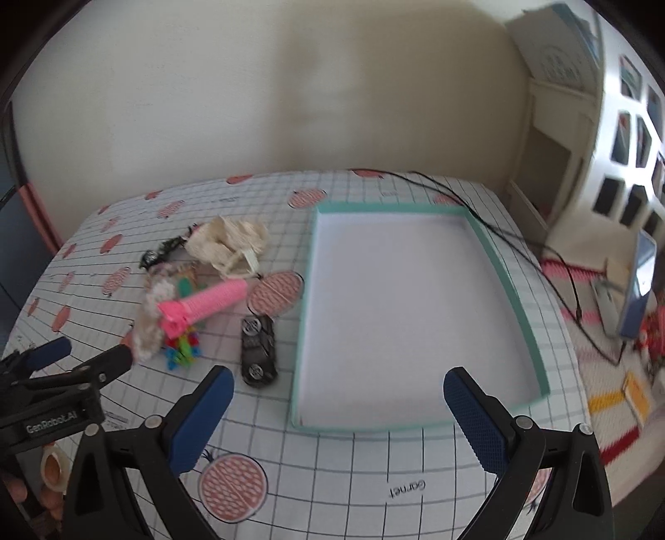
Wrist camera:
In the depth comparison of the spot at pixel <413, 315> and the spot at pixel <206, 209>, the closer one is the spot at pixel <413, 315>.
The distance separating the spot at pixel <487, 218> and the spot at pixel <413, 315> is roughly 26.7 cm.
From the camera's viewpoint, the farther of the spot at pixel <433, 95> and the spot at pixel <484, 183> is the spot at pixel <484, 183>.
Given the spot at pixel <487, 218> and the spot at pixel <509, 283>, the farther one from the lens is the spot at pixel <487, 218>.
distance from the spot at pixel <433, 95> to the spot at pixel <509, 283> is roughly 43.3 cm
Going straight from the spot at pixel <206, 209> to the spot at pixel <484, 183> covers 64.1 cm.
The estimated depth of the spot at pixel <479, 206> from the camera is 40.4 cm.
